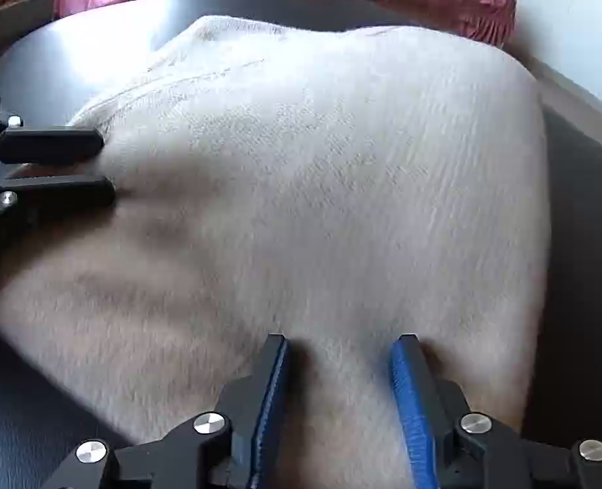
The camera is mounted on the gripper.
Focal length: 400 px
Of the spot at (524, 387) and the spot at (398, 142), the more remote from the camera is the spot at (398, 142).
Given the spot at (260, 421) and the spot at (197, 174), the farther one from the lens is the spot at (197, 174).
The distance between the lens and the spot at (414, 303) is 11.1 cm.
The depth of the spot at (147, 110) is 17.1 cm.
